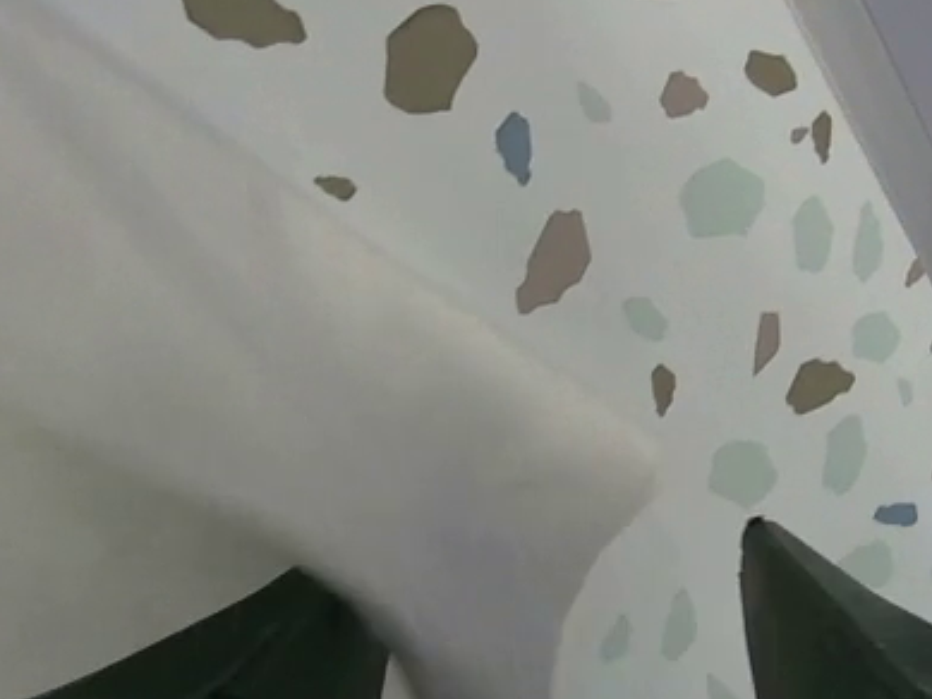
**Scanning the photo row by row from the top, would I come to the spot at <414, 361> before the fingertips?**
yes

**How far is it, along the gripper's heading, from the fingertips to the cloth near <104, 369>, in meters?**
0.010

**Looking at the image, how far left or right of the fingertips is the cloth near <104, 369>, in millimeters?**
65 left

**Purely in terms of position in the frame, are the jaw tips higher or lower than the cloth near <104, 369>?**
lower

